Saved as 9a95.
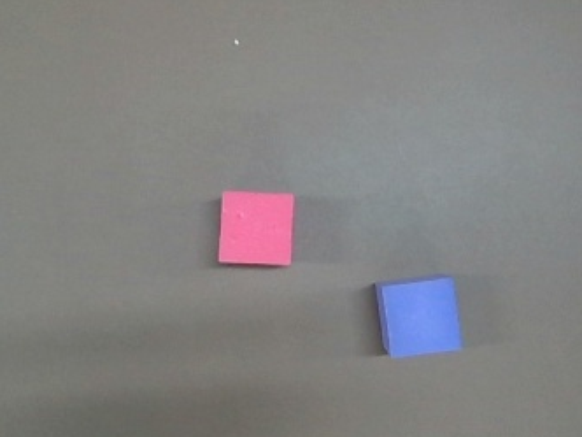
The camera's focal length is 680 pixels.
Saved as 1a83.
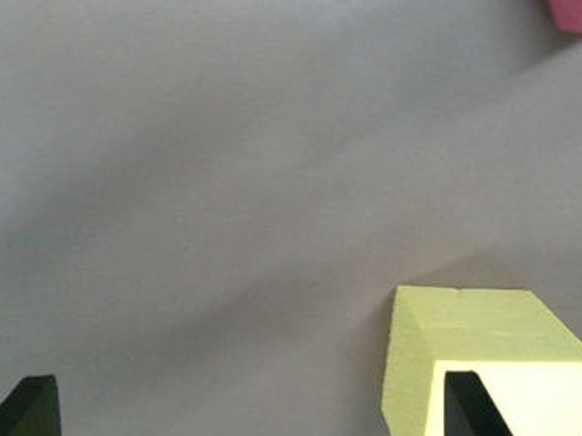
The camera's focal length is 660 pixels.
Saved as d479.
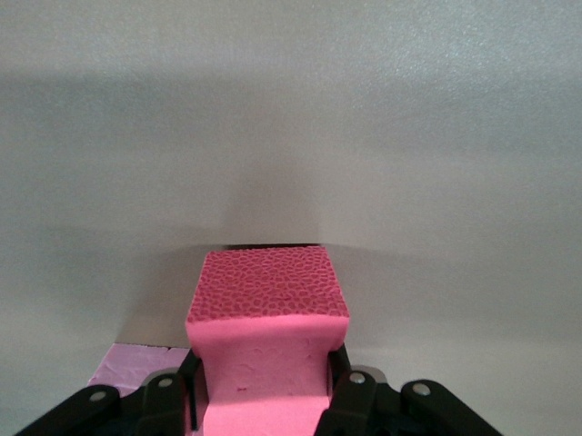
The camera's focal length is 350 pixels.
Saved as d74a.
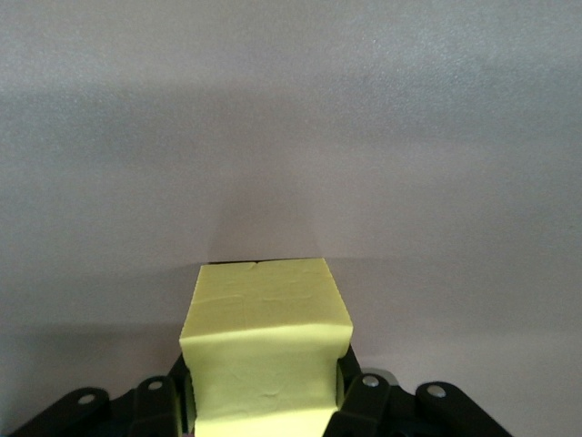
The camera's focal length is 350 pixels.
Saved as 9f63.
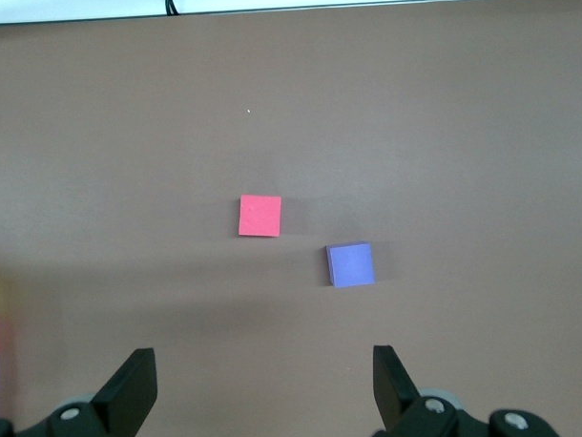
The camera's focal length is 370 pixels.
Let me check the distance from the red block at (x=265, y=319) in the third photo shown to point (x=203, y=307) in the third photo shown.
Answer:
1.0 inches
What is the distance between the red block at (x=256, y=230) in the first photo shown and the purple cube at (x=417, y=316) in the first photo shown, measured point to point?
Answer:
5.9 inches
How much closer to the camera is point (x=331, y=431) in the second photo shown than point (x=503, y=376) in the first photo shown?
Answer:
11.8 inches
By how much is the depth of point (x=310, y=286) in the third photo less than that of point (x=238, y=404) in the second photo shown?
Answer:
6.2 inches
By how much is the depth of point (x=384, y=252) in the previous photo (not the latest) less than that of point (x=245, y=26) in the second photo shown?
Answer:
2.5 inches
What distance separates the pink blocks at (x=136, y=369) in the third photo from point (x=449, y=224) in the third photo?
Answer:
7.6 inches
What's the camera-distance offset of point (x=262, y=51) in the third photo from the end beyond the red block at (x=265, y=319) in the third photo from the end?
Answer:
1.2 inches
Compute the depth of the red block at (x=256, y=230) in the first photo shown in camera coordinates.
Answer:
22.1 inches
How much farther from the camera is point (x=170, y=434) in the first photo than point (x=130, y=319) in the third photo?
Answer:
16.1 inches
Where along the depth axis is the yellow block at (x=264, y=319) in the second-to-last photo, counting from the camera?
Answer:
5.1 inches
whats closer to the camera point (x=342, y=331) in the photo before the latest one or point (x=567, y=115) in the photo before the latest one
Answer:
Point (x=342, y=331) in the photo before the latest one
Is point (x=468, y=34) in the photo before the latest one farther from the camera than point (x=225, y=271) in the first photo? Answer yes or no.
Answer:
No
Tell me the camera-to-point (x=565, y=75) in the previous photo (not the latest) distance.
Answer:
6.2 inches
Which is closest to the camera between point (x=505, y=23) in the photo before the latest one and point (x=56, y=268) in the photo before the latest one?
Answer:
Point (x=505, y=23) in the photo before the latest one
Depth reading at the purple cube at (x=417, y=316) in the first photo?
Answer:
21.8 inches
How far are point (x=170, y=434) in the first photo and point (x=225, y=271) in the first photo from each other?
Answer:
6.1 inches
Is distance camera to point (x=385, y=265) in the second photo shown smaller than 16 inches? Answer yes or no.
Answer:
Yes
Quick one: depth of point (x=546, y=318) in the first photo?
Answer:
24.0 inches
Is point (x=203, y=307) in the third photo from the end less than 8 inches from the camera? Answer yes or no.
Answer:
Yes
